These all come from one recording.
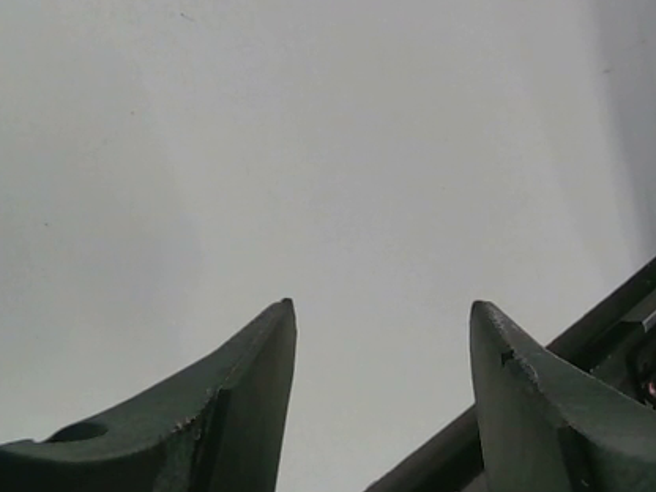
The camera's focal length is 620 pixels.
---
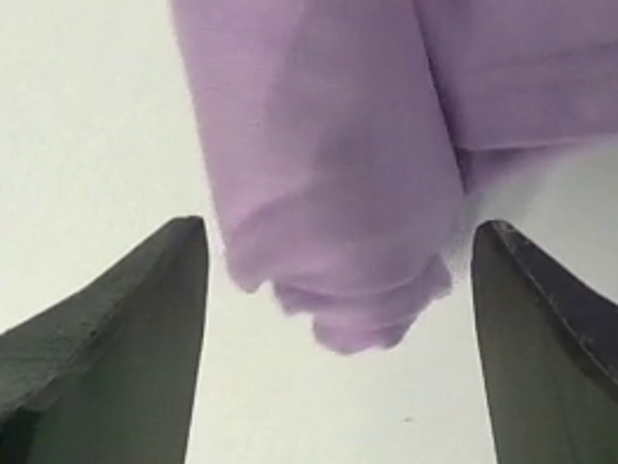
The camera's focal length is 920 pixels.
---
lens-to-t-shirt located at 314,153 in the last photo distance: 19.2 centimeters
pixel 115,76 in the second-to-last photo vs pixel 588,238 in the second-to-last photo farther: Pixel 588,238 in the second-to-last photo
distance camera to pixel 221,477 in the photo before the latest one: 8.5 centimeters
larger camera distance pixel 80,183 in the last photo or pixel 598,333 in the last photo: Pixel 80,183 in the last photo
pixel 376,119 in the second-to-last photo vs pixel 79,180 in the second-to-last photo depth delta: 8.2 centimeters
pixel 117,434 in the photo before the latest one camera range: 7.3 centimeters
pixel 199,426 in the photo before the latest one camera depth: 7.8 centimeters
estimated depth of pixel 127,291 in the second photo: 11.1 centimeters
